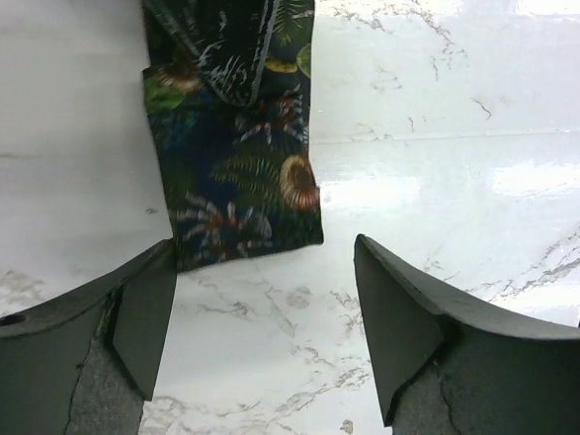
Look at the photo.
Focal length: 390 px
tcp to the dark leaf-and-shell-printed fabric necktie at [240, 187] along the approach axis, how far 1.8 centimeters
